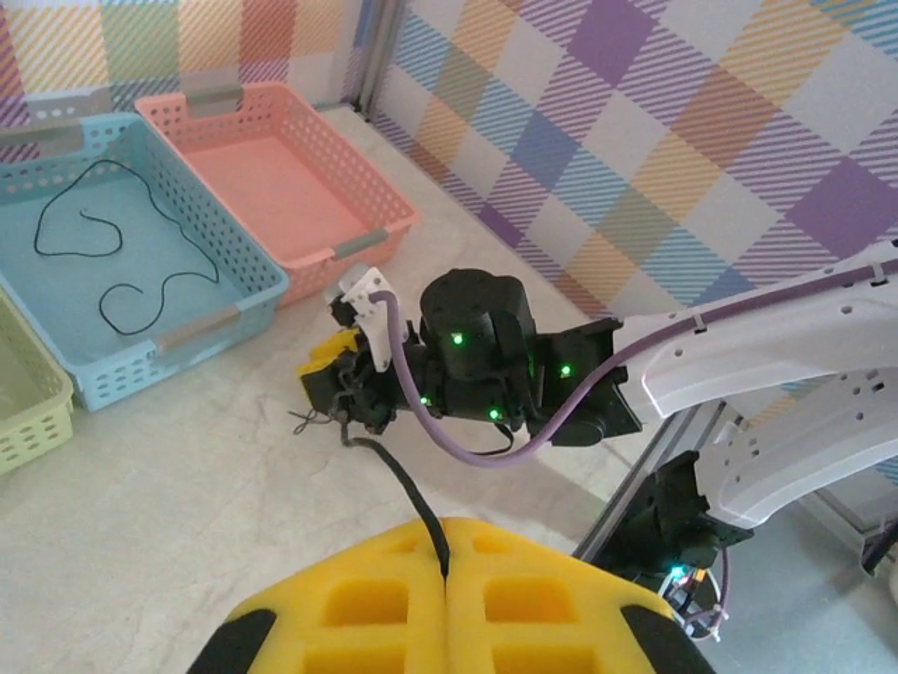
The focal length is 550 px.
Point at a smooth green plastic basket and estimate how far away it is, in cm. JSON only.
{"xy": [35, 386], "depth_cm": 47.5}
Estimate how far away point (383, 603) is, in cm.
7.2
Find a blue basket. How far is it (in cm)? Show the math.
Location: (76, 146)
Edge pixels: (38, 125), (198, 361)
Apparent span = sqrt((198 - 38)**2 + (361 - 125)**2) = 285 px
Actual span ~ 29.2 cm
Distance from the camera = focal length * actual span / apparent span = 550 * 29.2 / 285 = 56.4 cm
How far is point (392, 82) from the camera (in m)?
0.94
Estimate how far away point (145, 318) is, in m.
0.55
